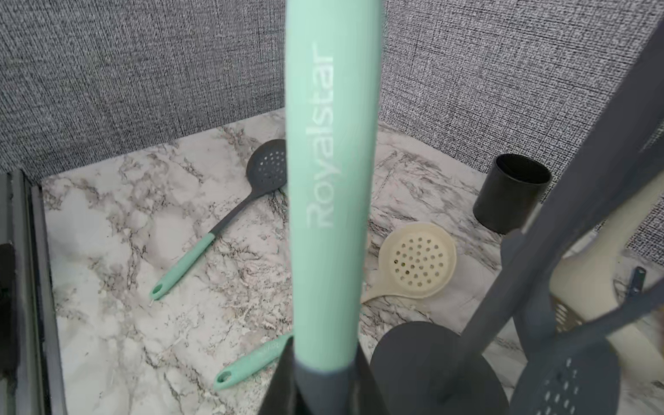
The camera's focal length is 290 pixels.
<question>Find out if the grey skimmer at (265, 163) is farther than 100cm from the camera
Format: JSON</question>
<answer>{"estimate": false}</answer>
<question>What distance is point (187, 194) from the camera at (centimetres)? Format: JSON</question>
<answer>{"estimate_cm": 51.7}</answer>
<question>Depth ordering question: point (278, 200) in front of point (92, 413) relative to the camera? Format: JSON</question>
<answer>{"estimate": false}</answer>
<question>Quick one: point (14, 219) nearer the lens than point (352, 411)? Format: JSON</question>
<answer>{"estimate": false}</answer>
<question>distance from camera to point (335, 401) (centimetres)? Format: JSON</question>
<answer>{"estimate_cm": 7.0}</answer>
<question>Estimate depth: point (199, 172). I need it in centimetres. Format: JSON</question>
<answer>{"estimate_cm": 56.8}</answer>
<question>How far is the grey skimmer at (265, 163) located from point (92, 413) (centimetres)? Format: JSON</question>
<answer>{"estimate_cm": 39.2}</answer>
